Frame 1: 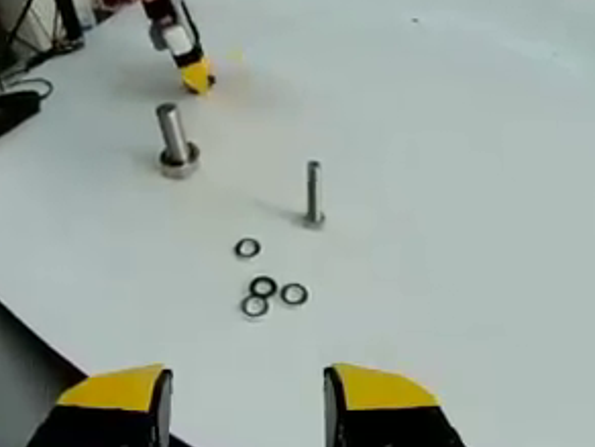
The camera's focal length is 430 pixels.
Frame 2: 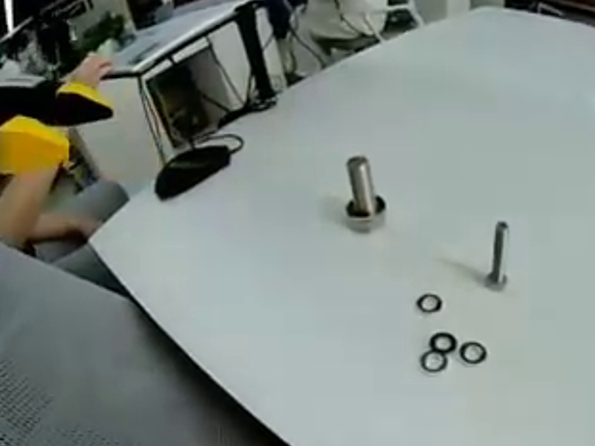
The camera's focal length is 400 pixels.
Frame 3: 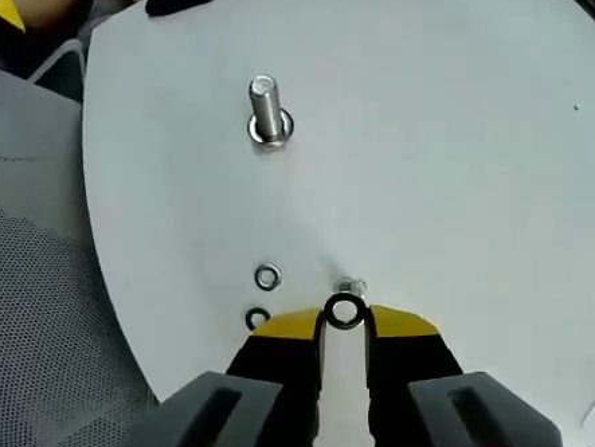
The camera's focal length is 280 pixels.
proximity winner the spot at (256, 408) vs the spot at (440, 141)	The spot at (256, 408).
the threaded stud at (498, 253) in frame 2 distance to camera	256 millimetres.
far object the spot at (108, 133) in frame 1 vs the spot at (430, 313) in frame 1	The spot at (108, 133) in frame 1.
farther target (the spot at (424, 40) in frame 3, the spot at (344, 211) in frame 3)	The spot at (424, 40) in frame 3.
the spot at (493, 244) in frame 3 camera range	197 millimetres.
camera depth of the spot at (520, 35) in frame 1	534 millimetres.
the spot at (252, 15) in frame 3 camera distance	264 millimetres.
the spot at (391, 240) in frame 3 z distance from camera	203 millimetres.
